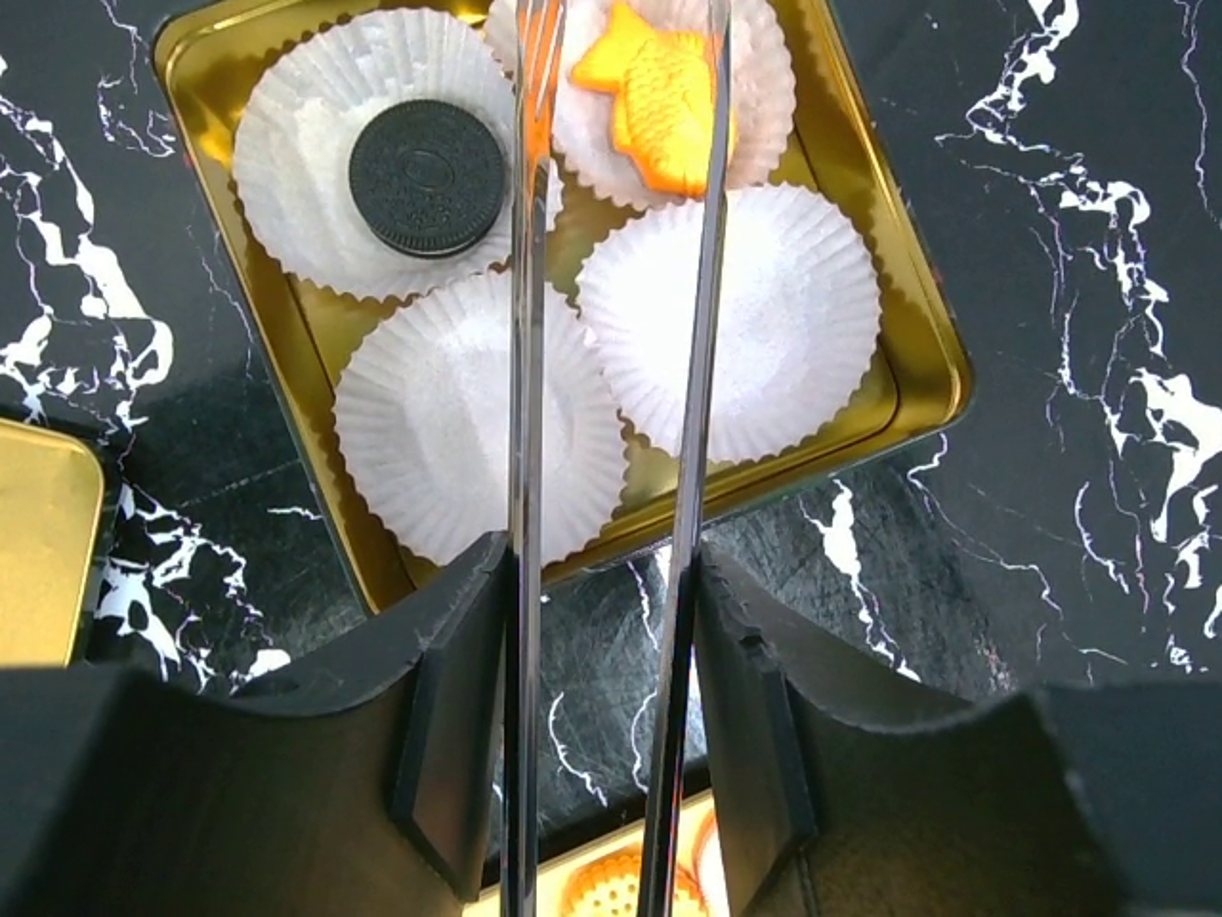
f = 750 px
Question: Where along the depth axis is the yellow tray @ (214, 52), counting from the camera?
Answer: 20.2 centimeters

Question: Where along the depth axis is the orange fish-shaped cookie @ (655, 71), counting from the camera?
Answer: 22.0 centimeters

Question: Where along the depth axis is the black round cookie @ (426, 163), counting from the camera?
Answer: 22.1 centimeters

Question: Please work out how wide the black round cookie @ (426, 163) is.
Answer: 4.6 centimeters

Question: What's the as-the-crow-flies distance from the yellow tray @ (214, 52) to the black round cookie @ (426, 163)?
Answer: 6.2 centimeters

